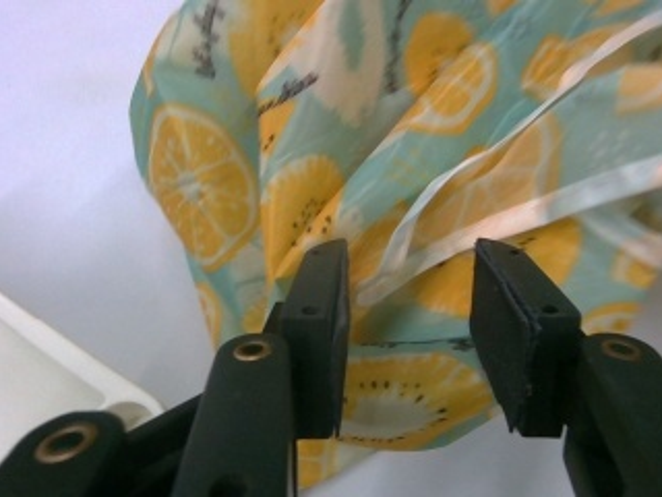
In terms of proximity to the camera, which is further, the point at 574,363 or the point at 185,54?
the point at 185,54

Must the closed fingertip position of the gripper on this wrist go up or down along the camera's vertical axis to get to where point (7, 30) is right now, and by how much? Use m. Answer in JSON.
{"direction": "up", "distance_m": 0.155}

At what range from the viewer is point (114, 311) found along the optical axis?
20.9cm

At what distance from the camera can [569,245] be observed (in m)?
0.14

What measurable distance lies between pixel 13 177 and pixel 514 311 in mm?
271

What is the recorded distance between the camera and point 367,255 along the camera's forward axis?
0.476 ft

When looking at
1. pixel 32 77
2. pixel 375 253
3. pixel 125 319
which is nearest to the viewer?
pixel 375 253

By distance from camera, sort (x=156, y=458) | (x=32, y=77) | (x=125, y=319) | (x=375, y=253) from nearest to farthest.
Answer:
(x=156, y=458) → (x=375, y=253) → (x=125, y=319) → (x=32, y=77)

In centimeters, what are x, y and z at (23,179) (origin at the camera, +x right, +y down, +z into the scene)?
(-16.2, -3.7, 25.1)

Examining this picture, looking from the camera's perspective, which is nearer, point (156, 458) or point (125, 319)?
point (156, 458)

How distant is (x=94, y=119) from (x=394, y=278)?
8.76 inches

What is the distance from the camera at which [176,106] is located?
0.497 feet

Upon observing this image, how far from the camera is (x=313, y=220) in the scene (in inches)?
5.54

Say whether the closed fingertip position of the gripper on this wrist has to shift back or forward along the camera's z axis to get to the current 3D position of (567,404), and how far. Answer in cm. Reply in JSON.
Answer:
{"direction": "back", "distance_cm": 4.0}

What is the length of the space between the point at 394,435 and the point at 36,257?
0.19 m

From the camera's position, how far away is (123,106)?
279 millimetres

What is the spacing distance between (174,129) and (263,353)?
107 millimetres

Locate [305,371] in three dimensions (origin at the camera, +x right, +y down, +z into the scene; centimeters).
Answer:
(-0.4, 2.1, 7.7)

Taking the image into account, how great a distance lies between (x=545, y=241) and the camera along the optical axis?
13.8 centimetres

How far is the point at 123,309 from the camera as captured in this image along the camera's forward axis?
0.687 ft

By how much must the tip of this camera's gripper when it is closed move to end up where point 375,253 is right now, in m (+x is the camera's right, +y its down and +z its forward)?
(-0.005, -0.006, 0.033)

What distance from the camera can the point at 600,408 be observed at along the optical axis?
0.193 ft

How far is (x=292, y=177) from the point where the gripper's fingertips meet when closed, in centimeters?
5.3

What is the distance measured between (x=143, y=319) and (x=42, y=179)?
0.11 m

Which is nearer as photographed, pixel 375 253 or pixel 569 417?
pixel 569 417

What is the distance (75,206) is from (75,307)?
5.9 centimetres

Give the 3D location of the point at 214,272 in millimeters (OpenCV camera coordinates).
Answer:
(-40, 8, 159)
